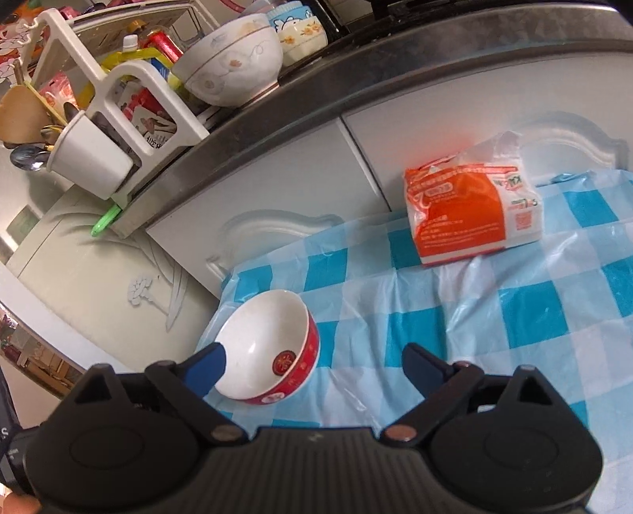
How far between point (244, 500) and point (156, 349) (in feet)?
2.048

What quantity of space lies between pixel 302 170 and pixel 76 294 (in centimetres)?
46.8

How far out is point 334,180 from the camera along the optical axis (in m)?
0.336

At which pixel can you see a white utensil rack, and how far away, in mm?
(89, 154), 294 mm

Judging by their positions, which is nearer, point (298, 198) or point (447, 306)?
point (447, 306)

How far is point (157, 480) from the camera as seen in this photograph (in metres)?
0.038

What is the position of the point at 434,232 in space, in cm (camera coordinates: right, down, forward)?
(10.7, -4.0, 24.8)

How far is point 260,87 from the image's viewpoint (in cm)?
28.2

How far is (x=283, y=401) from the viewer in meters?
0.269

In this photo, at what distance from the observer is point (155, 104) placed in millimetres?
282

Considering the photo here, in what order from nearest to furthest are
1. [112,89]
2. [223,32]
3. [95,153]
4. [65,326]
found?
[223,32] → [112,89] → [95,153] → [65,326]

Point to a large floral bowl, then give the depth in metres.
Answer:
[234, 59], 0.236 metres

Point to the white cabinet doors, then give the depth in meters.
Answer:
[301, 174], 0.340 meters

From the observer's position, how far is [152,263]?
57.2cm

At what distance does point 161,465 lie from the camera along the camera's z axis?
1.65 inches

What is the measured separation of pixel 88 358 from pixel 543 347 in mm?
611

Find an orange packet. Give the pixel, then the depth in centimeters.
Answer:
(471,210), 22.3 centimeters

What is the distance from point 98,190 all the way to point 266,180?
275 mm

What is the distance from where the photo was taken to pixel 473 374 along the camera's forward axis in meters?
0.079

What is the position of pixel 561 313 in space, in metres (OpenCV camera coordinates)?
(0.200, 0.030, 0.176)

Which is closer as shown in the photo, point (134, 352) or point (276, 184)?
point (276, 184)
